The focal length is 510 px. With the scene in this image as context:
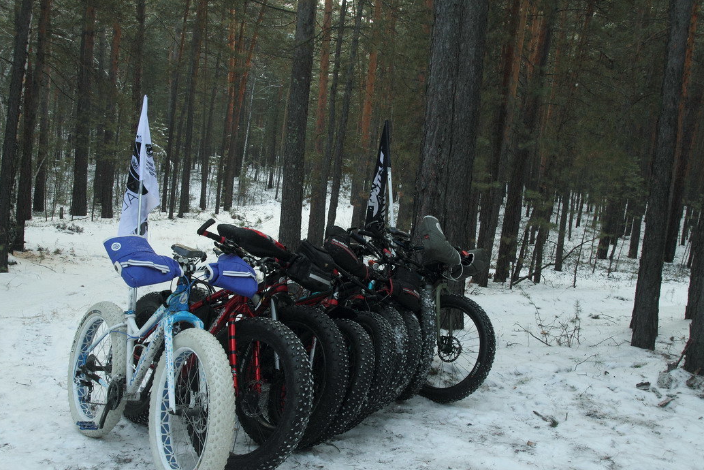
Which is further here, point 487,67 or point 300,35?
point 487,67

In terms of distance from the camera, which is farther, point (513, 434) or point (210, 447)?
point (513, 434)

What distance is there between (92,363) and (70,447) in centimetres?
53

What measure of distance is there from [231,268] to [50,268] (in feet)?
30.6

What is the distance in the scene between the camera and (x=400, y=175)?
48.7 ft

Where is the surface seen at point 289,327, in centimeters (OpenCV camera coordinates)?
(-39, 58, 314)

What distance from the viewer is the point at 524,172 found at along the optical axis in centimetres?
1275

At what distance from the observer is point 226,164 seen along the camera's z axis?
28.9 meters

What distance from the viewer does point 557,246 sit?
691 inches

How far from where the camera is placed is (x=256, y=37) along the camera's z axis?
25.3 meters

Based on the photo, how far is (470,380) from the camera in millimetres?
4262

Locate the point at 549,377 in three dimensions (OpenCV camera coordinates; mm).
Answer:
(1974, 1431, 5080)

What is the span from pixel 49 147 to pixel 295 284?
571 inches

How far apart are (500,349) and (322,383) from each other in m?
3.57

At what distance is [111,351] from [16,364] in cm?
211

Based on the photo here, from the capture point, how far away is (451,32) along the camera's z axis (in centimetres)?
565

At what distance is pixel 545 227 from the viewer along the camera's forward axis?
40.7 ft

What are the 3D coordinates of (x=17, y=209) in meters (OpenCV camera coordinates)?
(-7.39, -0.56, 11.10)

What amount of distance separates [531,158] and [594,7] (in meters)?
8.40

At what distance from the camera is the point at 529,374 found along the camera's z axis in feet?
16.9

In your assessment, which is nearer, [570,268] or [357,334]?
[357,334]

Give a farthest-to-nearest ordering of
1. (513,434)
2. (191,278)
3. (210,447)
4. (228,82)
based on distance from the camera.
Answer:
(228,82) > (513,434) > (191,278) > (210,447)

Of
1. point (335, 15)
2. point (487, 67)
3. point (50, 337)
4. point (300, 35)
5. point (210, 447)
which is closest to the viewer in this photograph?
point (210, 447)
